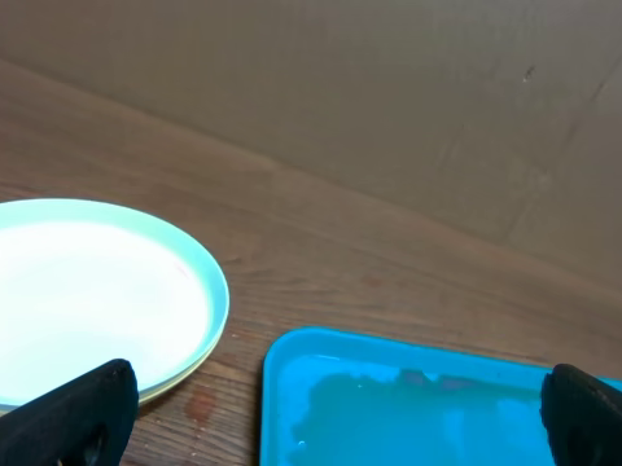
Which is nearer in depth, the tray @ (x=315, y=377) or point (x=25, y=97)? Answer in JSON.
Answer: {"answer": "tray @ (x=315, y=377)"}
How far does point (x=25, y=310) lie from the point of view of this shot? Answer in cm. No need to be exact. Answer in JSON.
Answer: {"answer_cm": 27}
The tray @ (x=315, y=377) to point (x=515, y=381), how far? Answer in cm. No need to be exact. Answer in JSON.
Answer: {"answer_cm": 20}
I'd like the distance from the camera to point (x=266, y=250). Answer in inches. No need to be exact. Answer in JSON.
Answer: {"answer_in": 17}
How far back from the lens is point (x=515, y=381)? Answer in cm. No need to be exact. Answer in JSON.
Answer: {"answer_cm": 37}
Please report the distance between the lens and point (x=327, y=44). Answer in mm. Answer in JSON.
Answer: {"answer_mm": 533}
